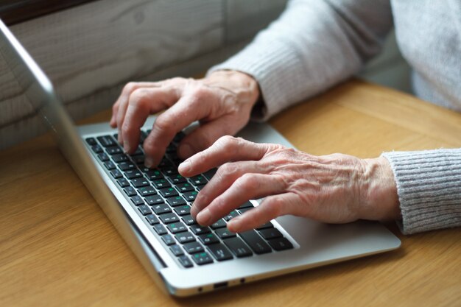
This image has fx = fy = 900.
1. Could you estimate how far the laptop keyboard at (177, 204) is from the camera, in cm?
89.4 cm
